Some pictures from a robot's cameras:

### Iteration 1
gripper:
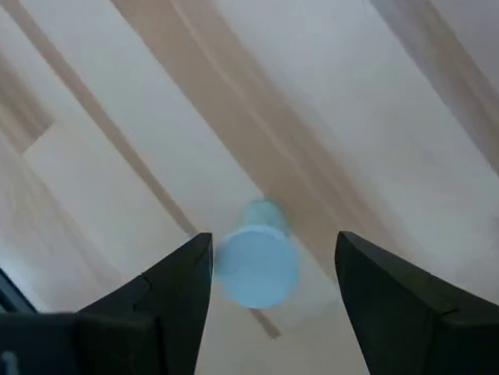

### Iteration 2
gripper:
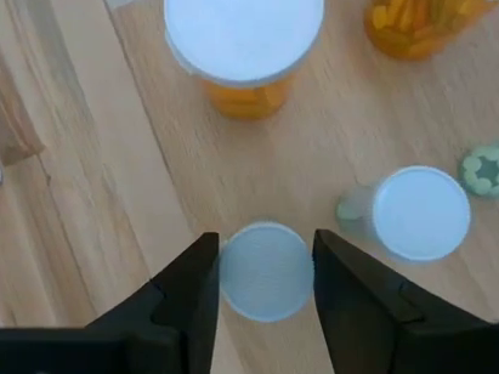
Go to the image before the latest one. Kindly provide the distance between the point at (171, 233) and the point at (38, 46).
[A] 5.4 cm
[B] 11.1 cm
[B] 11.1 cm
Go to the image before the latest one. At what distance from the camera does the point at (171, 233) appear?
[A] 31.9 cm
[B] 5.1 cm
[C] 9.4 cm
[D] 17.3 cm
[D] 17.3 cm
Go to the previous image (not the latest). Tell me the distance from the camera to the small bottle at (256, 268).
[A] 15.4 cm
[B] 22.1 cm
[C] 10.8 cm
[C] 10.8 cm
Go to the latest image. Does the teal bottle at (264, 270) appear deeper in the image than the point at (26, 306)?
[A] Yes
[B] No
[B] No
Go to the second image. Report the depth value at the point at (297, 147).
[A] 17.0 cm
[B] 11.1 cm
[A] 17.0 cm
